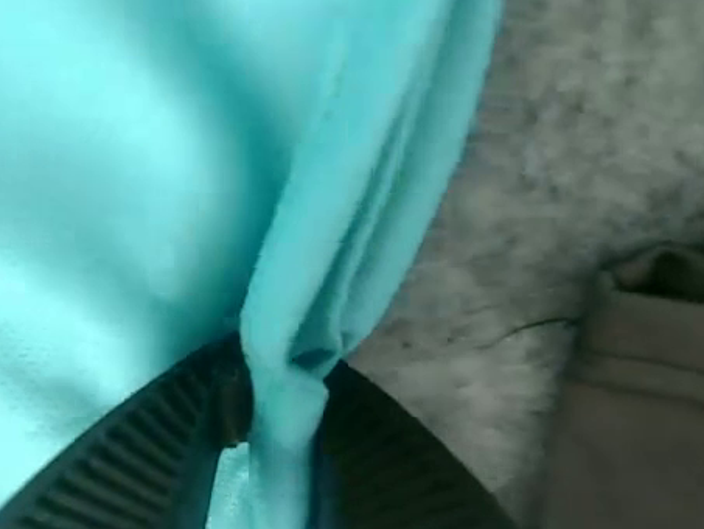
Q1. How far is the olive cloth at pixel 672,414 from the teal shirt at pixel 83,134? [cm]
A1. 9.8 centimeters

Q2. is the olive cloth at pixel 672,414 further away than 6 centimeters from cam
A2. yes

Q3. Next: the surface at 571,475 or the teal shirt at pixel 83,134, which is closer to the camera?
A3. the teal shirt at pixel 83,134

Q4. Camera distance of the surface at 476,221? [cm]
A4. 10.7 centimeters

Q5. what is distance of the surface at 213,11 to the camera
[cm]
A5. 8.8 centimeters

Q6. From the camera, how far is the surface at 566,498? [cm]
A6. 12.6 centimeters

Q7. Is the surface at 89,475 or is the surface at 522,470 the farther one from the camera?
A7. the surface at 522,470

